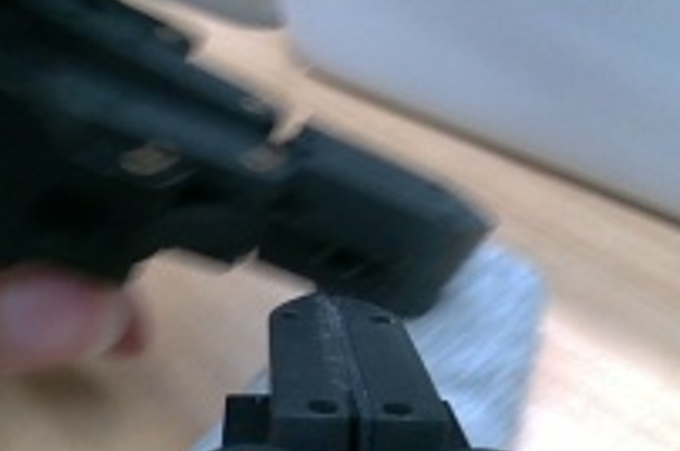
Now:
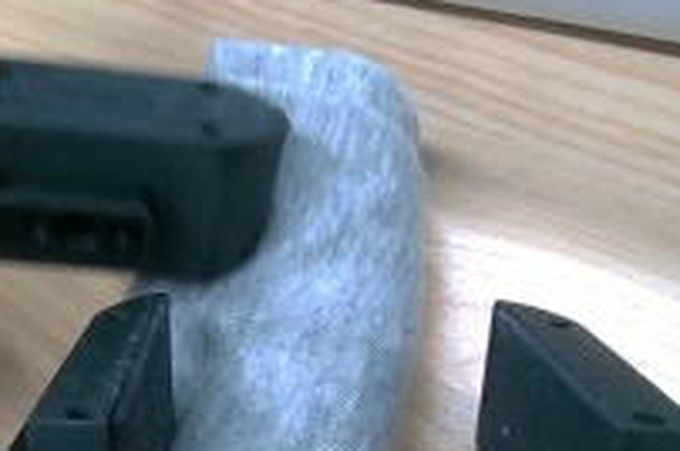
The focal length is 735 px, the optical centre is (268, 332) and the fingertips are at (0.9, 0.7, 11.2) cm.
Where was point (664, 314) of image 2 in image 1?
[632, 387]
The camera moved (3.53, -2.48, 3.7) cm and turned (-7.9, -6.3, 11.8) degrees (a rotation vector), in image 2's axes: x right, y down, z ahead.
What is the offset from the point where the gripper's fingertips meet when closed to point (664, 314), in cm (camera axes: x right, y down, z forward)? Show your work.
In image 1: (632, 387)
Lens distortion: small
Without the rotation = (632, 387) rotated by (7.9, 6.3, -11.8) degrees = (734, 197)
Disparity in y = 197 - 314 = -117 px
Pixels from centre = 197 - 332 = -135 px
Depth = (focal length * move down - pixels from centre * move ahead) / disparity = (735 * (-2.48) - (-135) * 3.7) / (-117) = (-1822.8 - (-499.5)) / (-117) = -1323.3 / (-117) = 11.3 cm
Right of the camera = (x - centre x) * depth / focal length = (664 - 268) * 11.3 / 735 = 6.1 cm
Down from the camera = (y - centre y) * depth / focal length = (314 - 332) * 11.3 / 735 = -0.3 cm
Offset = (right, down, depth) - fingertips = (6.1, -0.3, 11.3) - (0.9, 0.7, 11.2) = (5.2, -1.0, 0.1) cm
Would the fingertips close on that exact spot? no
